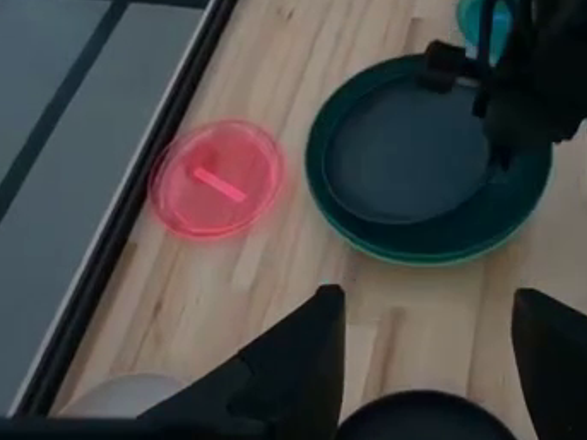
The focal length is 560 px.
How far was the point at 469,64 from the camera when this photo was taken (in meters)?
0.441

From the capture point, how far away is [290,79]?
0.712 metres

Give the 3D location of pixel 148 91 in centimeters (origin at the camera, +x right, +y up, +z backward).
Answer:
(-48.0, 43.5, -198.4)

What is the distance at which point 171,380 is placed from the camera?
54.7cm

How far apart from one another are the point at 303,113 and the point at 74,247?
4.137 ft

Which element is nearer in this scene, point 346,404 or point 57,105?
point 346,404

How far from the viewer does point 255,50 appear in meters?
0.750

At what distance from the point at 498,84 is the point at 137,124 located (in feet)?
5.465

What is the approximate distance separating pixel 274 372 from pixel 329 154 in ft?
1.687

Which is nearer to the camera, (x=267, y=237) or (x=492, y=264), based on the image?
(x=492, y=264)

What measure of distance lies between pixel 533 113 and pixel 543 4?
7.9 cm

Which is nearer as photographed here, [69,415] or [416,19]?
[69,415]

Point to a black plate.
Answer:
(401, 166)

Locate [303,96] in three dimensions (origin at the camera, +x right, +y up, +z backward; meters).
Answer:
(0.015, 0.152, -0.693)

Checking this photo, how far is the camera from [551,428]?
81 millimetres

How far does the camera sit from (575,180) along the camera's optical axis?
0.555 metres

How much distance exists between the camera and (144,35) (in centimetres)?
213.2

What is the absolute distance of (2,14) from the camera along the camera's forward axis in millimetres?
2350
